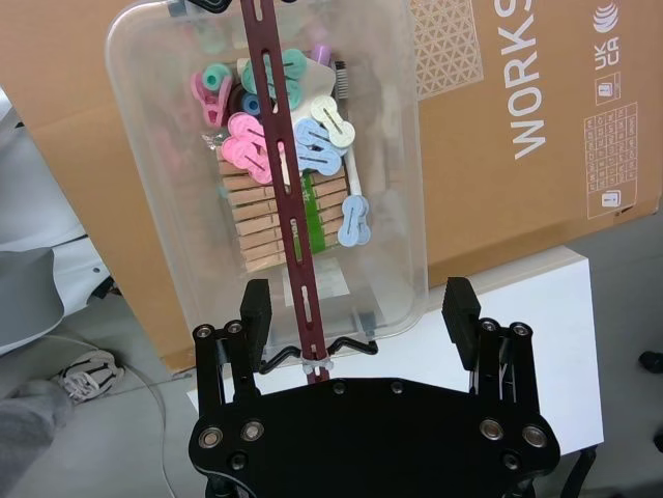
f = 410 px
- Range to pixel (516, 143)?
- 45.3cm.
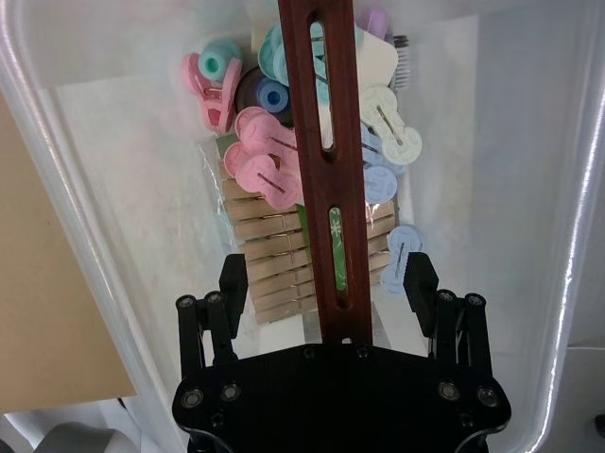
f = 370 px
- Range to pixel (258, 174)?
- 22.3cm.
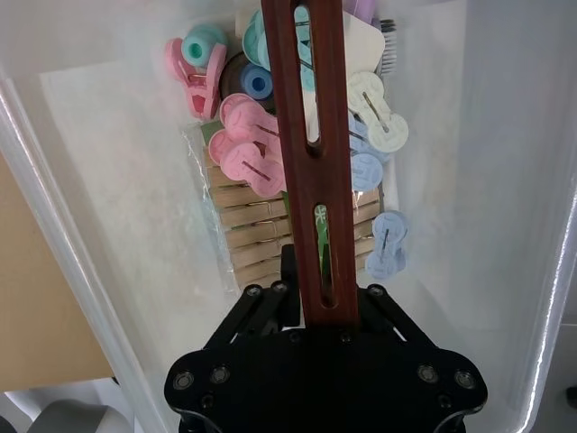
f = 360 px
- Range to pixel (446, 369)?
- 11.0cm.
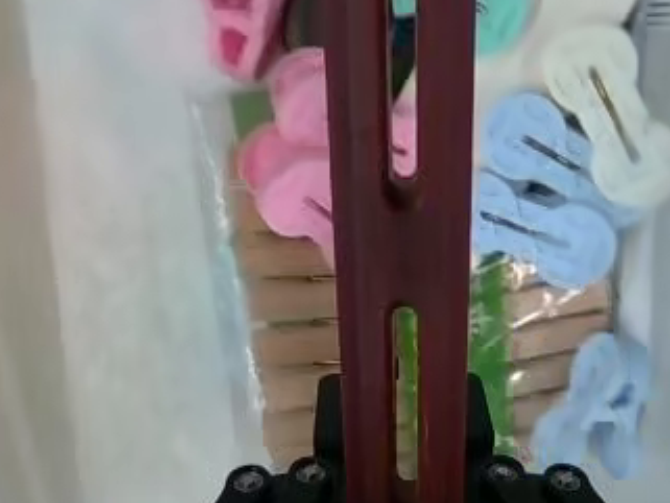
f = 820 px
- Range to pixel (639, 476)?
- 31.0cm.
